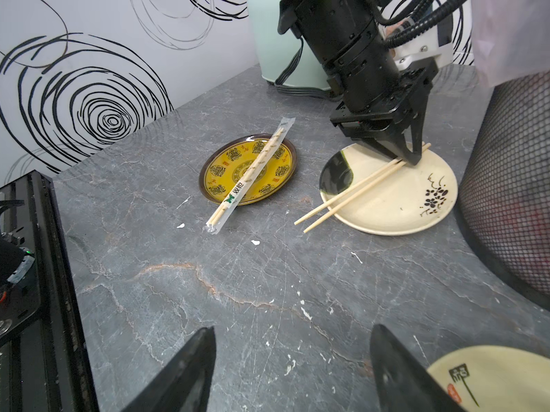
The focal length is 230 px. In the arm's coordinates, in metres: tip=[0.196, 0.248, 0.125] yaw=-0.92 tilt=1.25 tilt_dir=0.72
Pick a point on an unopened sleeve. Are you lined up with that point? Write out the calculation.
Unopened sleeve: at (250, 177)
Spot straight below the gripper: (323, 388)
Offset right in the picture ≈ -0.078 m
Offset up in the picture ≈ 0.216 m
Picture right, in the arm's axes = (cos(yaw), sin(yaw)) = (cos(-0.92), sin(-0.92)) = (0.606, -0.796)
Picture up, in the arm's axes = (-sin(yaw), cos(yaw)) = (0.796, 0.606)
Move = offset right × picture right + offset up × picture up = -0.078 × (0.606, -0.796) + 0.216 × (0.796, 0.606) = (0.125, 0.193) m
Goal = tip + move = (0.196, 0.248) + (0.125, 0.193) = (0.321, 0.441) m
Distance to move = √(0.125² + 0.193²) = 0.230 m
Lined up (within 0.02 m)? 0.230 ≥ 0.02, so no
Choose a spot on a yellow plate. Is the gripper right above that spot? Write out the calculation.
Yellow plate: at (215, 170)
Spot straight below the gripper: (323, 388)
Offset right in the picture ≈ -0.148 m
Offset up in the picture ≈ 0.263 m
Picture right, in the arm's axes = (cos(yaw), sin(yaw)) = (cos(-0.92), sin(-0.92)) = (0.606, -0.796)
Picture up, in the arm's axes = (-sin(yaw), cos(yaw)) = (0.796, 0.606)
Move = offset right × picture right + offset up × picture up = -0.148 × (0.606, -0.796) + 0.263 × (0.796, 0.606) = (0.120, 0.277) m
Goal = tip + move = (0.196, 0.248) + (0.120, 0.277) = (0.316, 0.525) m
Distance to move = √(0.120² + 0.277²) = 0.302 m
Lined up (within 0.02 m)? 0.302 ≥ 0.02, so no
